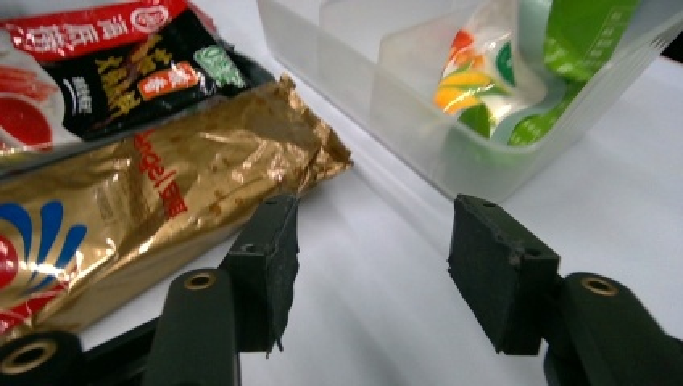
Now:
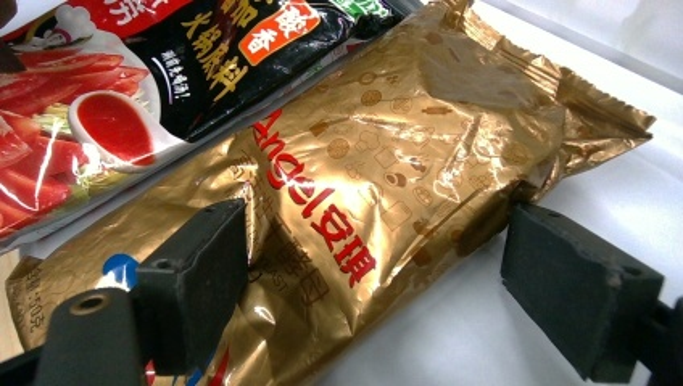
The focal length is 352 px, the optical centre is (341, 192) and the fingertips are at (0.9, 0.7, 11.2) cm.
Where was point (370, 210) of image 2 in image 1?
[191, 182]
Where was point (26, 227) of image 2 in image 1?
out of view
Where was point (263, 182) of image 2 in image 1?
[133, 168]
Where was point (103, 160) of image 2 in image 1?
[7, 143]
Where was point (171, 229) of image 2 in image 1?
[55, 192]
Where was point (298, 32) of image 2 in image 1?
[182, 85]
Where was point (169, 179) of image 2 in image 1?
[63, 164]
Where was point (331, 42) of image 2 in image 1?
[204, 95]
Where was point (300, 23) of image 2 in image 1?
[184, 79]
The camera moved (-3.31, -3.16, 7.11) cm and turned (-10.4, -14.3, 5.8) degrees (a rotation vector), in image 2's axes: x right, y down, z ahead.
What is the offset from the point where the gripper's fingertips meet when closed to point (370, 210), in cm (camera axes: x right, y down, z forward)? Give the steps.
In image 1: (191, 182)
Lens distortion: small
Without the rotation = (191, 182) rotated by (10.4, 14.3, -5.8) degrees = (282, 130)
Disparity in x = 282 - 370 = -88 px
Pixels from centre = 282 - 341 = -59 px
Depth = (focal length * move right - pixels from centre * move ahead) / disparity = (352 * (-3.31) - (-59) * 7.11) / (-88) = (-1165.12 - (-419.49)) / (-88) = -745.63 / (-88) = 8.5 cm
Right of the camera = (x - centre x) * depth / focal length = (370 - 341) * 8.5 / 352 = 0.7 cm
Down from the camera = (y - centre y) * depth / focal length = (210 - 192) * 8.5 / 352 = 0.4 cm
From the fingertips = (right, down, depth) - fingertips = (0.7, 0.4, 8.5) - (0.9, 0.7, 11.2) = (-0.2, -0.3, -2.7) cm
Would closing now pinch that exact spot? maybe
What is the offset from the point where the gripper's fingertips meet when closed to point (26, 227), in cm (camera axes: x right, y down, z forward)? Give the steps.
In image 1: out of view, so can't triangulate
Depth by eye ≈ 12.3 cm
Right of the camera = (x - centre x) * depth / focal length = (26 - 341) * 12.3 / 352 = -11.0 cm
Down from the camera = (y - centre y) * depth / focal length = (227 - 192) * 12.3 / 352 = 1.2 cm
From the fingertips = (right, down, depth) - fingertips = (-11.0, 1.2, 12.3) - (0.9, 0.7, 11.2) = (-11.9, 0.5, 1.1) cm
Would closing now pinch that exact spot? no
